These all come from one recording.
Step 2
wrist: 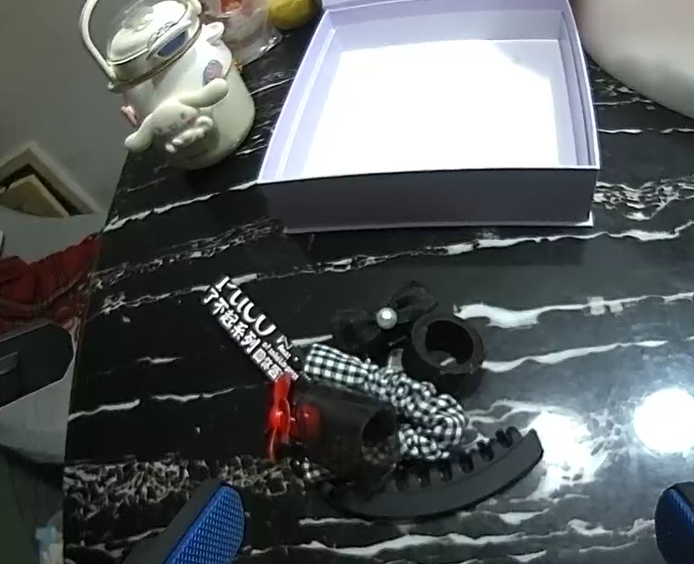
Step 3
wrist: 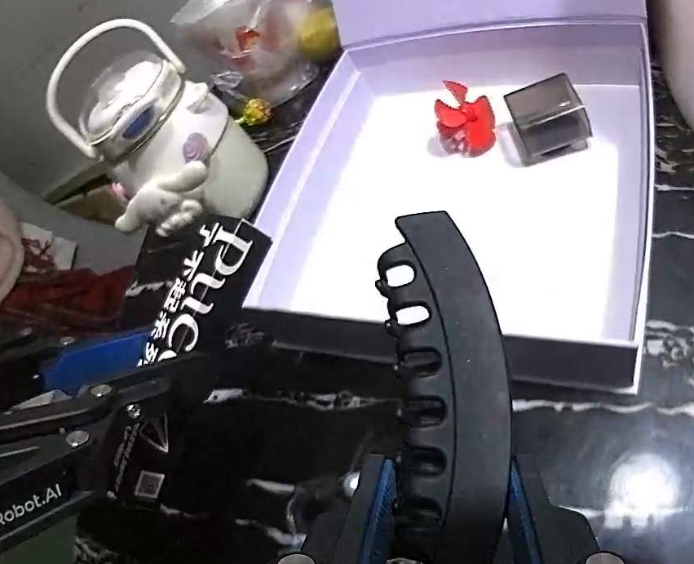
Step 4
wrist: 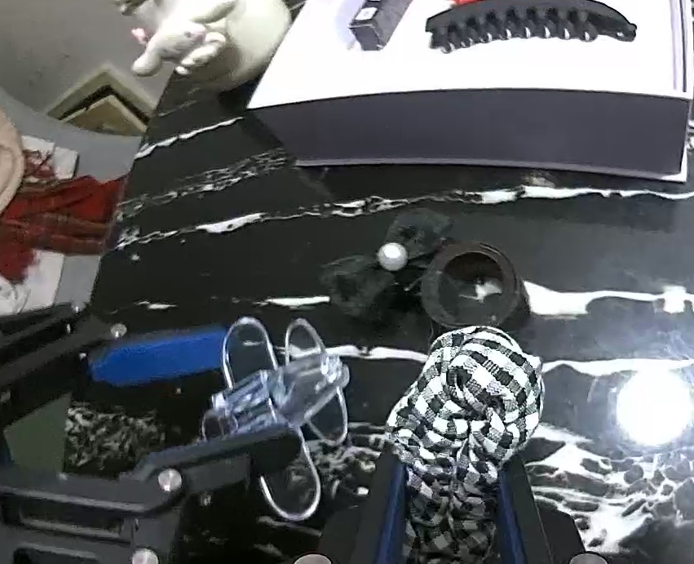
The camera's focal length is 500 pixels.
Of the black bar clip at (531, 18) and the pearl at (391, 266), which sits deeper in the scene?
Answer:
The black bar clip is deeper.
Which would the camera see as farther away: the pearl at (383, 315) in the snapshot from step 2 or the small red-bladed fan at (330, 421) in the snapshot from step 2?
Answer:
The pearl, by depth.
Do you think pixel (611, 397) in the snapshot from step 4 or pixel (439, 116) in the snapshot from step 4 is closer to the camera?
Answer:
Closer: pixel (611, 397) in the snapshot from step 4
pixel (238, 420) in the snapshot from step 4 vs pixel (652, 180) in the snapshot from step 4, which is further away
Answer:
The more distant is pixel (652, 180) in the snapshot from step 4.
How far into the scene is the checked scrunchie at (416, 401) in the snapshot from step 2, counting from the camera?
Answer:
The checked scrunchie at (416, 401) in the snapshot from step 2 sits about 25.3 centimetres away.
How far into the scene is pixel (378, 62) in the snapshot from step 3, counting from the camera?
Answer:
Depth: 36.7 centimetres.
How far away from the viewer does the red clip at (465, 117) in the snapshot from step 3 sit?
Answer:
Estimated at 31.2 centimetres.
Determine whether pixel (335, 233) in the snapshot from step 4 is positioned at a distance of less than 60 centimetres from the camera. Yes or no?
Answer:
Yes.
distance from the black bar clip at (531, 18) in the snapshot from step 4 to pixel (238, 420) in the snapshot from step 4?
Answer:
Around 26.6 centimetres, point to point.
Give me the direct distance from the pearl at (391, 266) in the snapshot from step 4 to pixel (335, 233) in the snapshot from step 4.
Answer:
Looks like 7.6 centimetres.
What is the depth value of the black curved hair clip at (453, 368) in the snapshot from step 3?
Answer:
I'd say 11.7 centimetres.
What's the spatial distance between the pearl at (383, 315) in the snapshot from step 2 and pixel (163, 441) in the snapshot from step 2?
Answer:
18.8 centimetres or so.
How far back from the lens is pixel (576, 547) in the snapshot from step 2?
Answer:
I'd say 22.2 centimetres.
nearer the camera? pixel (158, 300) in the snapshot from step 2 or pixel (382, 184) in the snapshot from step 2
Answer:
Pixel (382, 184) in the snapshot from step 2 is nearer the lens.
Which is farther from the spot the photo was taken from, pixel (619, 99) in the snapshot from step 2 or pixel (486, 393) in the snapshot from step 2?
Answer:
Pixel (619, 99) in the snapshot from step 2, I'd say.
